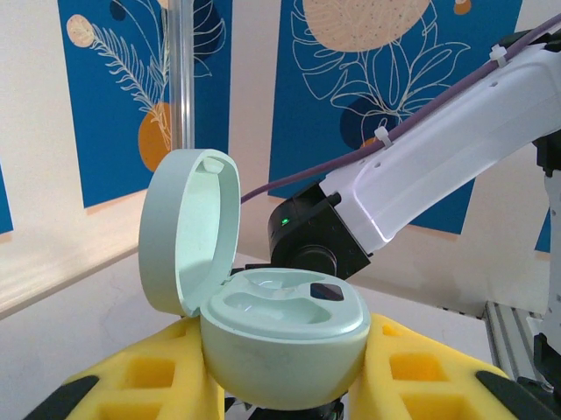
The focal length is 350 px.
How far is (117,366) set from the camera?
66mm

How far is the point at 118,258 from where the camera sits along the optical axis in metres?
0.742

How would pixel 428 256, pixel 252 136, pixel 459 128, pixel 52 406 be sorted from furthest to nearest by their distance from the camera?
1. pixel 252 136
2. pixel 428 256
3. pixel 459 128
4. pixel 52 406

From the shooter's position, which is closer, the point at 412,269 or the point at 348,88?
the point at 348,88

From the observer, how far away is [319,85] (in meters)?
0.700

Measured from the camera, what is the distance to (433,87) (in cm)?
62.0

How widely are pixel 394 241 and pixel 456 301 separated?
0.175 meters

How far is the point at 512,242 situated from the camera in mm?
633

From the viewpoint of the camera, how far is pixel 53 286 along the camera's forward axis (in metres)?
0.619

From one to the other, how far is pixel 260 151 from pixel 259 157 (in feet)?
0.049

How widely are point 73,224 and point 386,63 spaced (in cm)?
65.7

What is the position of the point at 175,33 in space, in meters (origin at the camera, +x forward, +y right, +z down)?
(0.759, -0.234, -0.388)

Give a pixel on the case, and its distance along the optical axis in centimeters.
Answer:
[285, 336], 6.6 centimeters

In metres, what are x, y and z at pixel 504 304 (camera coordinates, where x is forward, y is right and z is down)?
(0.670, 0.438, 0.190)

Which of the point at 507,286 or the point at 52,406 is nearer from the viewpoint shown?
the point at 52,406

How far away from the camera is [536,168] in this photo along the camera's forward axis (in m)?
0.589

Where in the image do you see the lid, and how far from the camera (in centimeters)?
[188, 229], 9.4 centimeters

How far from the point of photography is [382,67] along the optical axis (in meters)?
0.645
